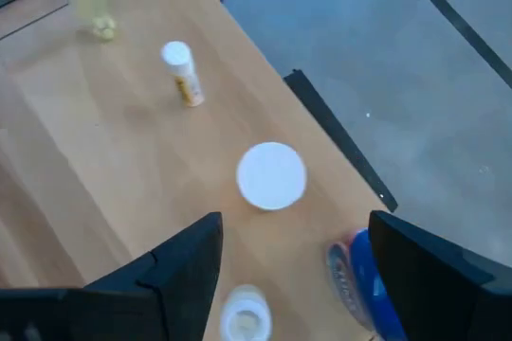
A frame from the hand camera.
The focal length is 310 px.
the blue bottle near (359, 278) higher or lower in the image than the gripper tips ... lower
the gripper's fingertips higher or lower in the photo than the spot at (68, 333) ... higher
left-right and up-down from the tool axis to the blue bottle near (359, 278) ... right: 4.2cm, down: 6.7cm
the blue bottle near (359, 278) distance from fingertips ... 9.4cm
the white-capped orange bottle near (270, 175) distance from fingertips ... 9.5cm
